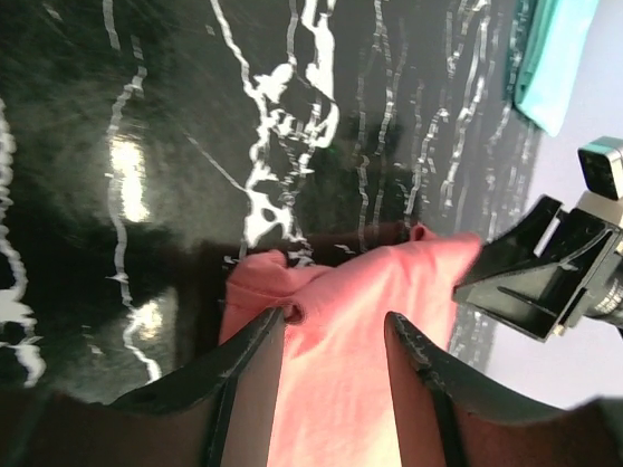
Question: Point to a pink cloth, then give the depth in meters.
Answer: x=337, y=360, 0.197 metres

